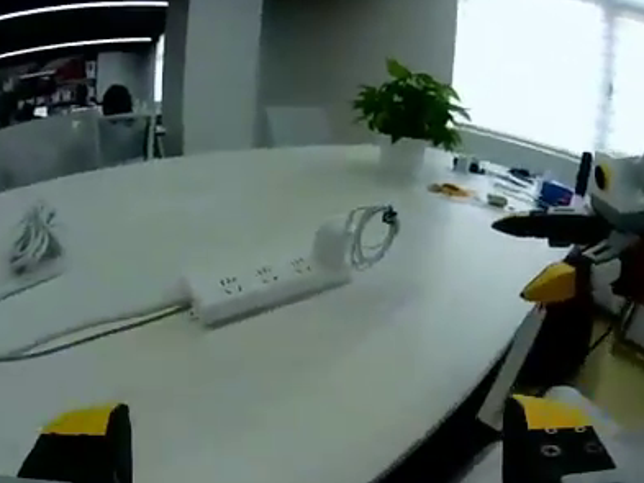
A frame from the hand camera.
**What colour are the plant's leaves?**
Green

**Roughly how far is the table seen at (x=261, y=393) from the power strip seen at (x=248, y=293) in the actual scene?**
approximately 12.4 centimetres

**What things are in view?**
Table, power strip, cables, potted plant, gripper, window

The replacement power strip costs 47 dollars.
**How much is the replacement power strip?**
The replacement power strip costs 47 dollars.

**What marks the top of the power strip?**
It has groups of dark socket slots along its top.

